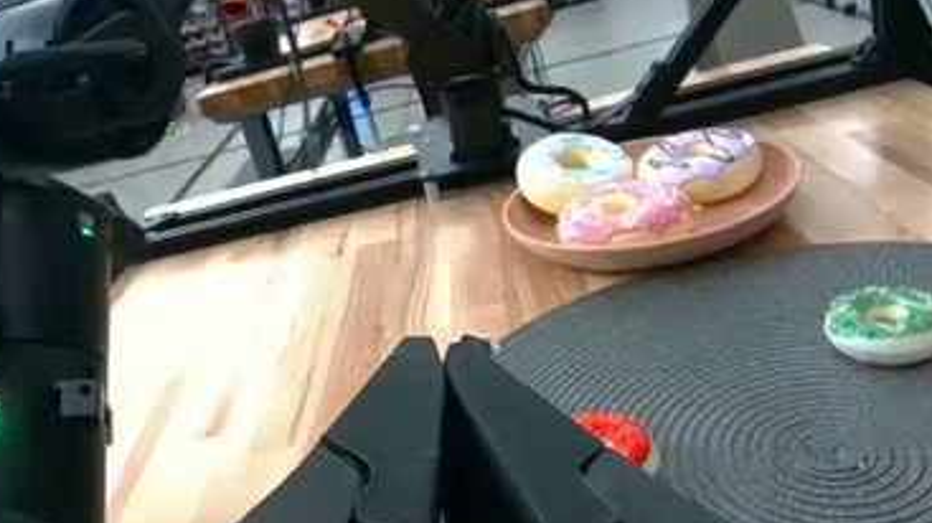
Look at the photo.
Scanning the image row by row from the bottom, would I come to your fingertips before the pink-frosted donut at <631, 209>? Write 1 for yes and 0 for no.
1
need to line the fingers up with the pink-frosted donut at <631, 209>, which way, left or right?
right
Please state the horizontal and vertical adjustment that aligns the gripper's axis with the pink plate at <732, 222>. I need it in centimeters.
20.0 right / 9.8 down
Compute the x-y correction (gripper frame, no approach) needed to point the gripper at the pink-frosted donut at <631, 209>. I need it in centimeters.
15.2 right / 10.3 down
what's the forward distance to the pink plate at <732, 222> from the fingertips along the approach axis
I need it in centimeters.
36.3
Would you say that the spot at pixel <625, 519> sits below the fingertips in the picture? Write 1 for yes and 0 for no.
1
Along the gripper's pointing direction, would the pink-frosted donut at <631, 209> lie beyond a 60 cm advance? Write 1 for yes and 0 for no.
0
